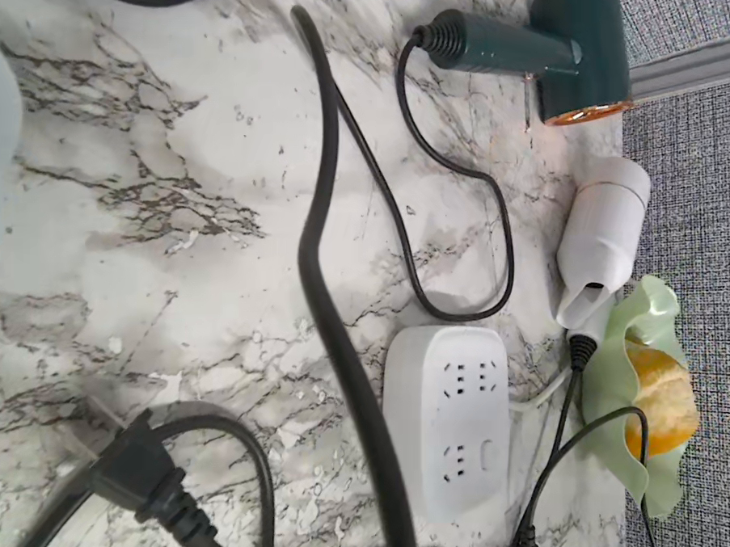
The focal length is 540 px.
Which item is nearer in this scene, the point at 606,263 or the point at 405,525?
the point at 405,525

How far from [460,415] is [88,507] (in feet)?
0.605

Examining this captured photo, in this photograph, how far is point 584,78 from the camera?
0.429 m

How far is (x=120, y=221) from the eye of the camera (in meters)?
0.191

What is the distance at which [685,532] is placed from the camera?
2.063 ft

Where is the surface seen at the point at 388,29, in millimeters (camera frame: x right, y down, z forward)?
(15, -133, 313)

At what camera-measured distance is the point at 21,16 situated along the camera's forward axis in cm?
17.1

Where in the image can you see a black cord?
[310,254]

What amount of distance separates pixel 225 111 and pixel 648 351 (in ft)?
1.507

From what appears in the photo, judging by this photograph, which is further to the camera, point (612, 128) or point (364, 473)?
point (612, 128)

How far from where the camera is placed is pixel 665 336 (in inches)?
23.25

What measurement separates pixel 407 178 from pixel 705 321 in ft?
1.721

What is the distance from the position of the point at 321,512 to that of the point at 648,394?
0.347 metres

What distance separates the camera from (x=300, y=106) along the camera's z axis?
0.258 m

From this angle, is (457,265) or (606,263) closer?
(457,265)

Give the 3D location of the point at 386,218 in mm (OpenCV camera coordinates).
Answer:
(13, -29, 303)

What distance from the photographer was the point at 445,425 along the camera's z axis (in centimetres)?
28.7

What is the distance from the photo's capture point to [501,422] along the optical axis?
1.099 ft
